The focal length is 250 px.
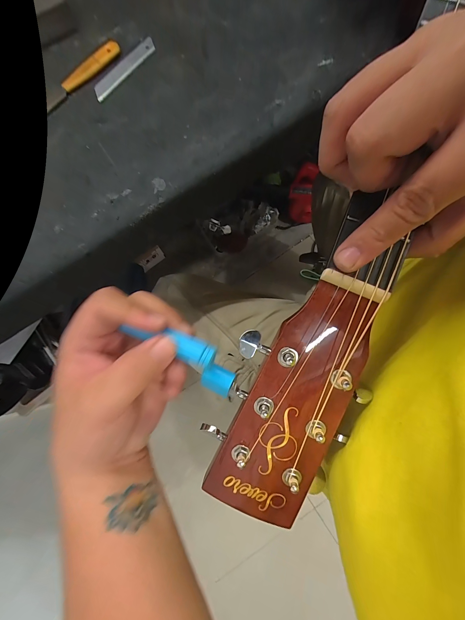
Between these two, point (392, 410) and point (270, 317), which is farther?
point (270, 317)

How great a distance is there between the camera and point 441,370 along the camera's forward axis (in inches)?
6.41

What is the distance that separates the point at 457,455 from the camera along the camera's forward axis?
125 millimetres

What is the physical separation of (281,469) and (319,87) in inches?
15.97

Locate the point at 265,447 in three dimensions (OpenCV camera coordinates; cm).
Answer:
(2.4, 9.9, 18.2)

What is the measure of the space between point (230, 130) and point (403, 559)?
1.248ft

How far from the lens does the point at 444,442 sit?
13.3 cm

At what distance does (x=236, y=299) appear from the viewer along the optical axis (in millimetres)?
457

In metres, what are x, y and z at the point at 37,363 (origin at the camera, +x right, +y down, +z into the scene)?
(-0.652, 0.178, 0.844)

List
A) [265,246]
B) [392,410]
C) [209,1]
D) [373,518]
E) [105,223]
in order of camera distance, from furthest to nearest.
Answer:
[265,246], [209,1], [105,223], [392,410], [373,518]

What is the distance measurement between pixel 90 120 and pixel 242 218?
75.7cm

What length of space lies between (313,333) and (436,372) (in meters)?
0.083

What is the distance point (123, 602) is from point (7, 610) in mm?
616

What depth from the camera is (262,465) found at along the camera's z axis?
7.20 inches

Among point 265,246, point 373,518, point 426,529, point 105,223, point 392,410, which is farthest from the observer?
point 265,246

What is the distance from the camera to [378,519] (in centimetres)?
13.6

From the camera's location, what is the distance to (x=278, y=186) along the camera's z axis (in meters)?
0.900

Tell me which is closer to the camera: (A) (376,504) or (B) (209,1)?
(A) (376,504)

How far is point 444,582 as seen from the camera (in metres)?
0.104

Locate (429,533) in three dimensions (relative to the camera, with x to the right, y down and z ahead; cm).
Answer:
(9.0, 10.2, 11.6)

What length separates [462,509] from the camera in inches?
4.41

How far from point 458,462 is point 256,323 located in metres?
0.318
